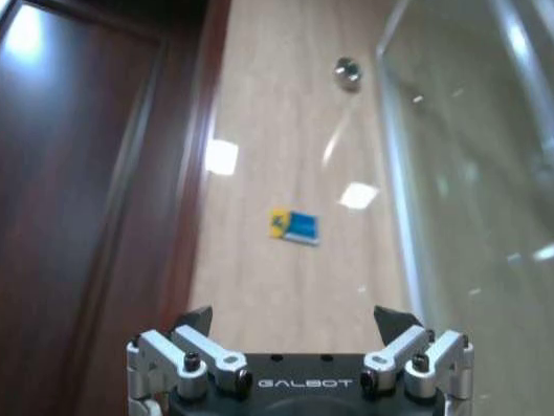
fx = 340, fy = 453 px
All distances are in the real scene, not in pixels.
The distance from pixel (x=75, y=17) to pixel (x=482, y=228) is 119.7 cm.
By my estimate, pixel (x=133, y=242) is 79.4 cm from the camera.
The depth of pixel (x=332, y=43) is 117.3 cm.
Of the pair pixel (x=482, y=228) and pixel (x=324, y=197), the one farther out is pixel (x=324, y=197).
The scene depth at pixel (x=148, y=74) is 101.7 cm.
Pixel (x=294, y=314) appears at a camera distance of 73.4 cm.
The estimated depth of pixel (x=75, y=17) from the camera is 104.0 cm.
